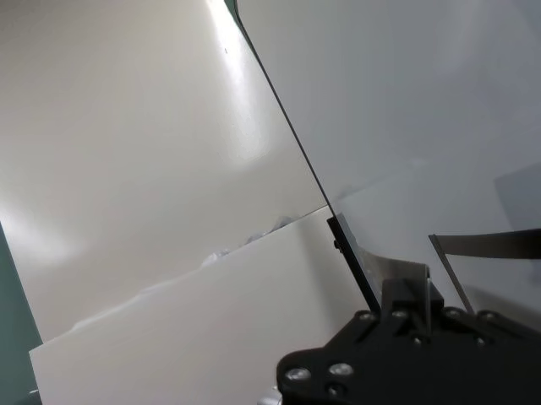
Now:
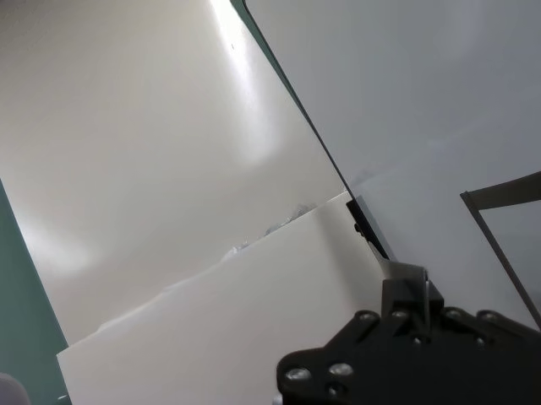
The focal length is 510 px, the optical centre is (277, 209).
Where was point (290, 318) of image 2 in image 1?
[265, 328]
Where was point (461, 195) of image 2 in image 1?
[430, 236]
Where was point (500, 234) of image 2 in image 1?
[463, 279]
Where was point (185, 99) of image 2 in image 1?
[176, 101]
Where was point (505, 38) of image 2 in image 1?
[470, 105]
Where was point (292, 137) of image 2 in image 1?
[280, 146]
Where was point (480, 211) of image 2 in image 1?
[446, 254]
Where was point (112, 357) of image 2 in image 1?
[85, 356]
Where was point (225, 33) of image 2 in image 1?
[220, 37]
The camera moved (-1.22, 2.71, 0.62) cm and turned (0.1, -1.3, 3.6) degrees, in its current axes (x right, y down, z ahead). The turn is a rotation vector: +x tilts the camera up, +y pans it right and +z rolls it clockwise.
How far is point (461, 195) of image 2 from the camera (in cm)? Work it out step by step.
Same point in image 1: (430, 236)
Lens distortion: small
Corrected for the turn = (430, 236) rotated by (-0.1, 1.3, -3.6) degrees = (444, 227)
Shift in y = 227 - 195 = 32 px
Pixels from centre = 227 - 209 = 18 px
Depth = (focal length · move down - pixels from centre · move ahead) / shift = (510 · 2.71 - 18 · 0.62) / 32 = (1382.1 - 11.16) / 32 = 1370.94 / 32 = 42.8 cm
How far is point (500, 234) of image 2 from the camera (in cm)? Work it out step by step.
Same point in image 1: (463, 279)
Lens distortion: small
Corrected for the turn = (463, 279) rotated by (-0.1, 1.3, -3.6) degrees = (480, 268)
Shift in y = 268 - 234 = 34 px
Pixels from centre = 268 - 209 = 59 px
Depth = (focal length · move down - pixels from centre · move ahead) / shift = (510 · 2.71 - 59 · 0.62) / 34 = (1382.1 - 36.58) / 34 = 1345.52 / 34 = 39.6 cm
